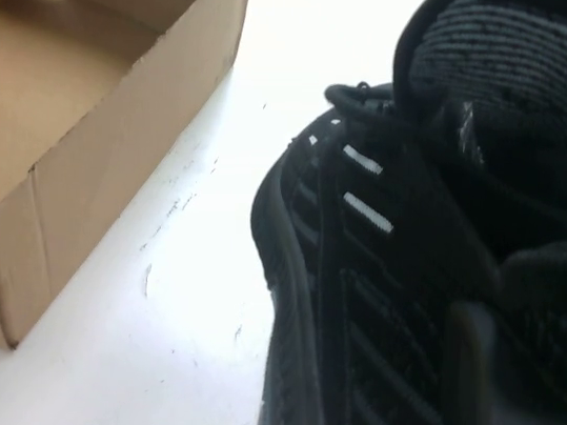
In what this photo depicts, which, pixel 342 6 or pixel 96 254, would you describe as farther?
pixel 342 6

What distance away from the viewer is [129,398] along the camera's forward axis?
0.371 meters

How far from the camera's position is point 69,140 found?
1.052 ft

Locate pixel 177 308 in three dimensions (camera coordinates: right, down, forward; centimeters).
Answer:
(-6.9, 6.3, 41.4)

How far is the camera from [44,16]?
0.565 metres

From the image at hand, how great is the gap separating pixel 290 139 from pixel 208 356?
20.9 centimetres

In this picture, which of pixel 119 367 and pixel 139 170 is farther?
pixel 139 170

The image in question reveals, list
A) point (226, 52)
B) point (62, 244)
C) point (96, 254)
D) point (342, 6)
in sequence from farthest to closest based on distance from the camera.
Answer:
point (342, 6)
point (226, 52)
point (96, 254)
point (62, 244)

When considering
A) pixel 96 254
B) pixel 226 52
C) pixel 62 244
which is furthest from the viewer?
pixel 226 52

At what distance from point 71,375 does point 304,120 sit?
0.943 ft

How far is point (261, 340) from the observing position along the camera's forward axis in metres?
0.411

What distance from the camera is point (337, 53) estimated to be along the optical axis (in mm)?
617

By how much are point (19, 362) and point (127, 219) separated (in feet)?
0.402

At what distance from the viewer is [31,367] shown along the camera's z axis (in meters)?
0.370

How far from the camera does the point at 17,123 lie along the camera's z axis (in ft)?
1.582

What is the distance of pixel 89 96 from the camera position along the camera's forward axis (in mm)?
515

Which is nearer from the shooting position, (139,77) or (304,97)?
(139,77)

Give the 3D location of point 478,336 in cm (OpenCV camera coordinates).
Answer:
(2.8, 1.8, 9.5)

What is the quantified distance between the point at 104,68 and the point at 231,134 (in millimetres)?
124

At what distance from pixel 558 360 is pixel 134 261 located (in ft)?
1.191

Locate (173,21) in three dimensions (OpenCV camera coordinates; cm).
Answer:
(-9.7, -16.8, 56.0)

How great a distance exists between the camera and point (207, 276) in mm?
434

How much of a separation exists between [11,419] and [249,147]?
0.266 m
